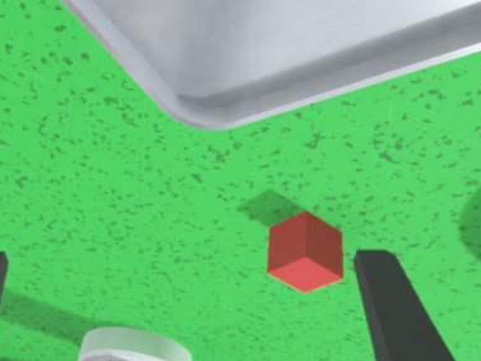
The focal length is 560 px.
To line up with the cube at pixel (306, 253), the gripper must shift right.
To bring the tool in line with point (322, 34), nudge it right.
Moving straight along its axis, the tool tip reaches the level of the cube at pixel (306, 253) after 8.5 cm.
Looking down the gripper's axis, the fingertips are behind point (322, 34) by 9.9 cm.
